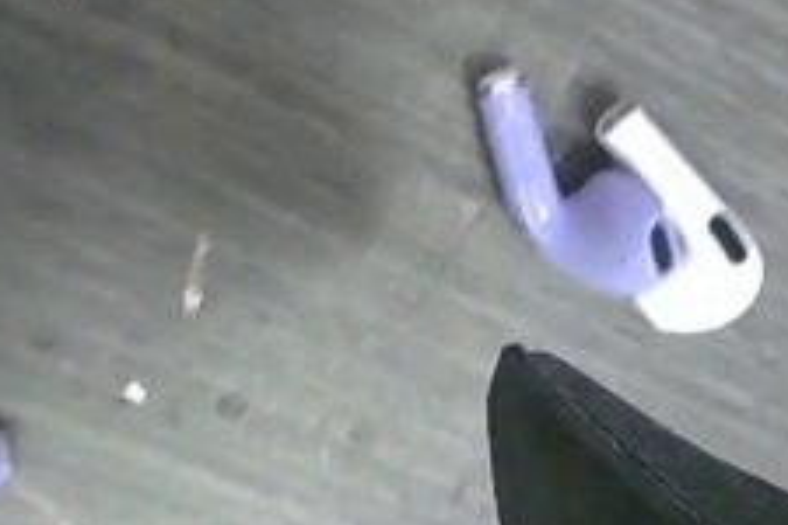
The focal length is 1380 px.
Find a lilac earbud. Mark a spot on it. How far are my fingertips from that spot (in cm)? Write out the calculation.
Where the fingertips would meet: pixel (171, 369), depth: about 14.9 cm
Lilac earbud: pixel (607, 232), depth: about 16.4 cm
Ahead = object depth - fingertip depth = 16.4 - 14.9 = 1.5 cm
Right of the fingertips: about 5.2 cm
Down from the fingertips: about -1.5 cm
Total distance = sqrt(ahead^2 + right^2 + down^2) = sqrt(1.5^2 + 5.2^2 + (-1.5)^2) = 5.6 cm
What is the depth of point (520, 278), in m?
0.177
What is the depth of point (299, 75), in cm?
16.2
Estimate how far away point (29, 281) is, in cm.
16.6
